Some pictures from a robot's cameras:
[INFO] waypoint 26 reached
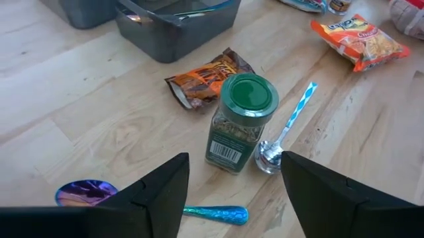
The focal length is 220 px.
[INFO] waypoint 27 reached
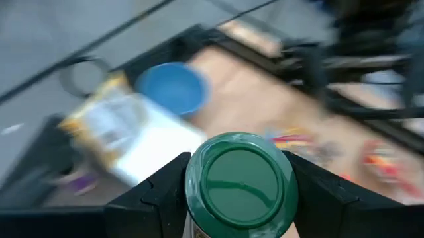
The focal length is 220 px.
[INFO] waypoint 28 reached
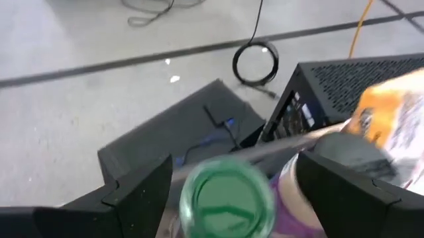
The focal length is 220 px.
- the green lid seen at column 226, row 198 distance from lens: 0.095 meters
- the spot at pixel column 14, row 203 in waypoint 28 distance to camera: 0.960 meters
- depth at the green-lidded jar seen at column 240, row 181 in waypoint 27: 0.080 meters
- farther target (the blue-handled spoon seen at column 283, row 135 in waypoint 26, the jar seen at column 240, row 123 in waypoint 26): The blue-handled spoon
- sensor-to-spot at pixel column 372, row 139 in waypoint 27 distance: 0.598 meters
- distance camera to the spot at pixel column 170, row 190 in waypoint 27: 0.069 meters
